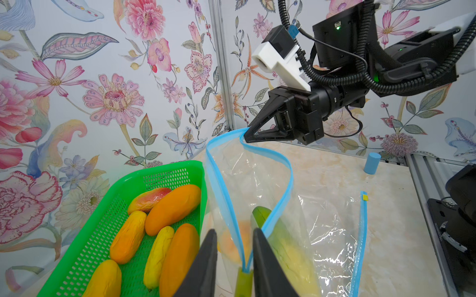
sideways move needed to align with the green basket at column 88, row 251? No need to be exact.
Left: 29 centimetres.
Which way, up or down in its own camera frame, should the end effector shift to point directly at the green basket at column 88, row 251?
Down.
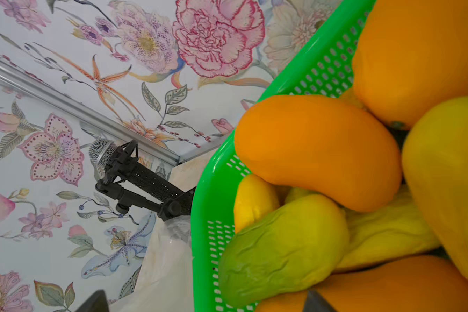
sideways move needed to align with the green basket at column 328, row 53? No need to be exact.
Right: 11 centimetres.
Which way, up or down in its own camera frame, should the end effector shift to point directly at the large orange mango at column 312, row 143?
Up.
